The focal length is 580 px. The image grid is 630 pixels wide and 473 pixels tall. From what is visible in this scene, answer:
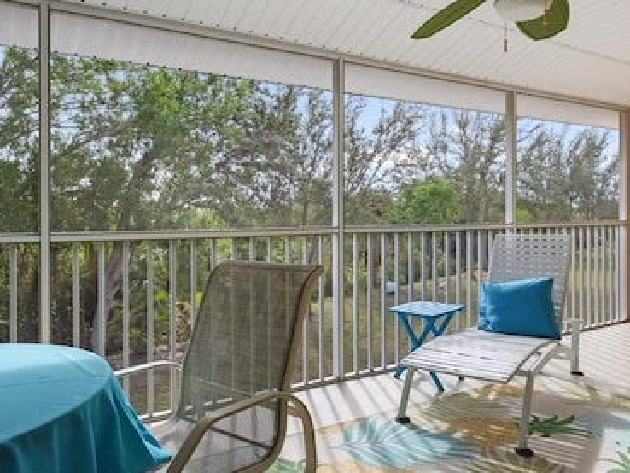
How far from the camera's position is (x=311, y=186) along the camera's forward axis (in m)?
6.11

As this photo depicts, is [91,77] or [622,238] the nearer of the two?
[91,77]

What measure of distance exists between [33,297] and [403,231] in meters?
2.87

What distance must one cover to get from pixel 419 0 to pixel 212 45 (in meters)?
1.35

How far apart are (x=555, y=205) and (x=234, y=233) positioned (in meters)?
4.99

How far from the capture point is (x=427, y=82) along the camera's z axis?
4951 millimetres

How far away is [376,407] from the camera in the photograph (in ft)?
12.0

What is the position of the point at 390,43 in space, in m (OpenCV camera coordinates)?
(0.54, -1.35, 4.23)

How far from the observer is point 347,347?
5.21m

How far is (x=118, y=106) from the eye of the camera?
17.7ft

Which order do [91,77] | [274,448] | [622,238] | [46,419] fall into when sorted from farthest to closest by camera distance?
[622,238] > [91,77] > [274,448] > [46,419]

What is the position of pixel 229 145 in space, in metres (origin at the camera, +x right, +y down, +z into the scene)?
(-0.81, -0.85, 5.73)

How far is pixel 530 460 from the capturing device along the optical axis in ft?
9.04

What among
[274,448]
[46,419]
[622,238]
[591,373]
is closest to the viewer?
[46,419]

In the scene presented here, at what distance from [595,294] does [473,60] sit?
9.93ft

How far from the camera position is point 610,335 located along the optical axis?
568 cm

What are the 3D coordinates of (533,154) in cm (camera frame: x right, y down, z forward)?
(273, -101, 729)

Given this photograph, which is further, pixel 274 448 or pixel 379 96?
pixel 379 96

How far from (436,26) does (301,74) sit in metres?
1.63

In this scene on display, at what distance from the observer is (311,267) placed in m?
1.76

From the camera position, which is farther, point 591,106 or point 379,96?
point 591,106

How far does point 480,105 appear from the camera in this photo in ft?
17.6

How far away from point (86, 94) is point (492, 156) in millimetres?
4538
